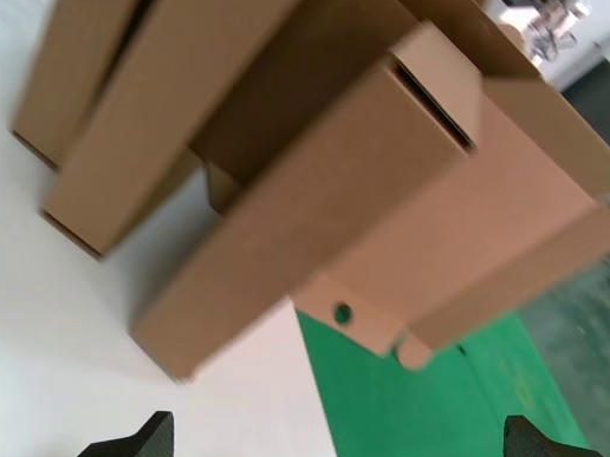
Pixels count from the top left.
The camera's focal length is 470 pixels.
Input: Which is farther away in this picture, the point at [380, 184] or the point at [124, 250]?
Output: point at [124, 250]
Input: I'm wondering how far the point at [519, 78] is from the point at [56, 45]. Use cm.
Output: 32.3
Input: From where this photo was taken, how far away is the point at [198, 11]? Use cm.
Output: 22.1
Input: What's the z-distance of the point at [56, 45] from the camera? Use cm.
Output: 29.1
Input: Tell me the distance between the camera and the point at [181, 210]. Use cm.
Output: 40.6
